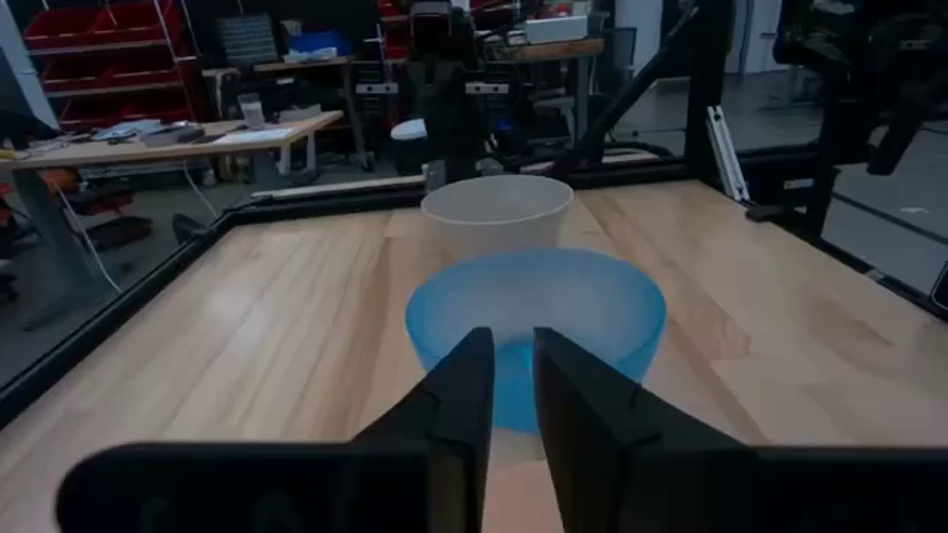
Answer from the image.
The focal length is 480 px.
> Where's the bowl near (573, 290) relative to the claw, left or right?
Right
> Report the distance the bowl near (573, 290) lies ahead of the fingertips along the gripper's heading. Give it in centimetres.
24.7 centimeters
